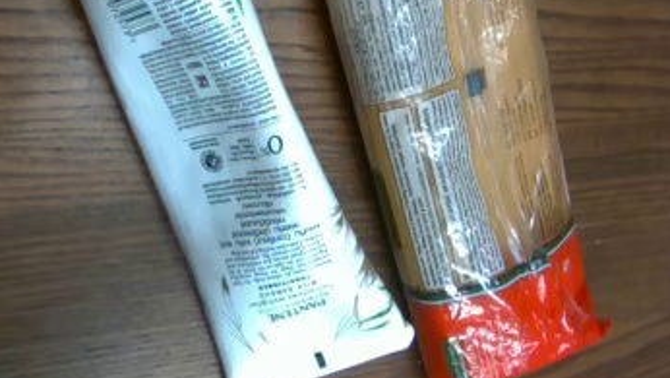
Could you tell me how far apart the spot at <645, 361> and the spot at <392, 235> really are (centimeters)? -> 19.9 cm.
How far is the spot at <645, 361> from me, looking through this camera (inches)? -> 14.5 in.
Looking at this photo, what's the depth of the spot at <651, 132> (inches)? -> 13.2 in.
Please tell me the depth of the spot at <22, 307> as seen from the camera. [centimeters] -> 21.3 cm.
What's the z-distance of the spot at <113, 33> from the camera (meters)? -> 0.186 m.
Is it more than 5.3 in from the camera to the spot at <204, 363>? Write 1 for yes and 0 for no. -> 1
